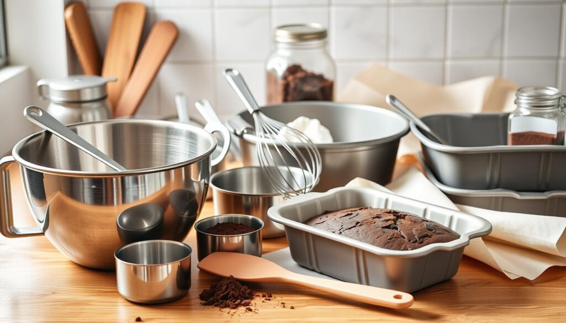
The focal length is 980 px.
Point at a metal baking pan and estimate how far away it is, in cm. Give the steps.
Location: (370, 255)
Opposite edges: (269, 217), (488, 233)
Size in pixels = √((488 − 269)² + (233 − 217)²) = 220 px
Actual size ≈ 23.5 cm
Distance = focal length × actual size / size in pixels = 980 × 23.5 / 220 = 104.7 cm
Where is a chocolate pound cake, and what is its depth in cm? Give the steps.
Location: (384, 228)
Opposite edges: (306, 221), (459, 237)
Size in pixels = √((459 − 306)² + (237 − 221)²) = 154 px
Actual size ≈ 16.4 cm
Distance = focal length × actual size / size in pixels = 980 × 16.4 / 154 = 104.4 cm
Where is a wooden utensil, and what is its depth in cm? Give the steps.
Location: (285, 276)
Opposite edges: (200, 260), (413, 301)
Size in pixels = √((413 − 200)² + (301 − 260)²) = 217 px
Actual size ≈ 23.2 cm
Distance = focal length × actual size / size in pixels = 980 × 23.2 / 217 = 104.8 cm
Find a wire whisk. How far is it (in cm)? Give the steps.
Location: (279, 147)
Opposite edges: (229, 68), (309, 190)
Size in pixels = √((309 − 229)² + (190 − 68)²) = 146 px
Actual size ≈ 19.0 cm
Distance = focal length × actual size / size in pixels = 980 × 19.0 / 146 = 127.5 cm
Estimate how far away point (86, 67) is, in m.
1.66
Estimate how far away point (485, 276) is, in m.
1.10
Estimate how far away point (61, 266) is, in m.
1.12
